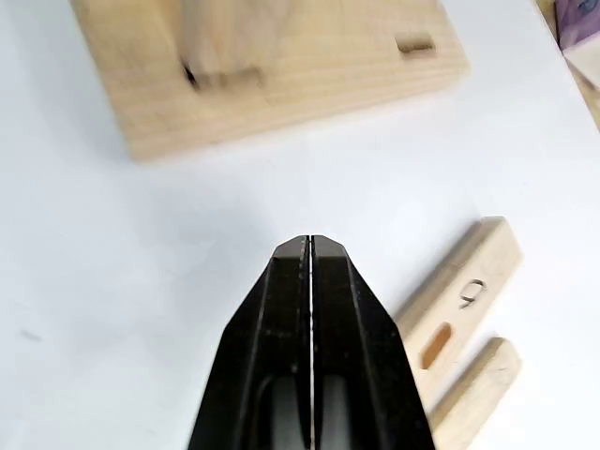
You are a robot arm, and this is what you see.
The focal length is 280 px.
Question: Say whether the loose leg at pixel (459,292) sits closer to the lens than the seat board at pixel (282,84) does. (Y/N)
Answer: N

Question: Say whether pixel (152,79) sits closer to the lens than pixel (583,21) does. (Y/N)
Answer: Y

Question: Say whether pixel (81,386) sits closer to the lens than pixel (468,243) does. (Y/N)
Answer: Y

